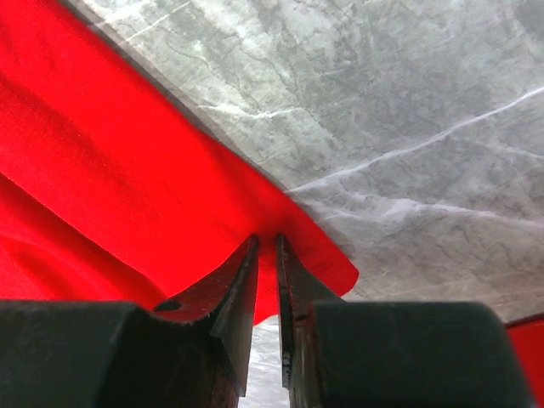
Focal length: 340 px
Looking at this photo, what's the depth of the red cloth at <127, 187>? 12.9 centimeters.
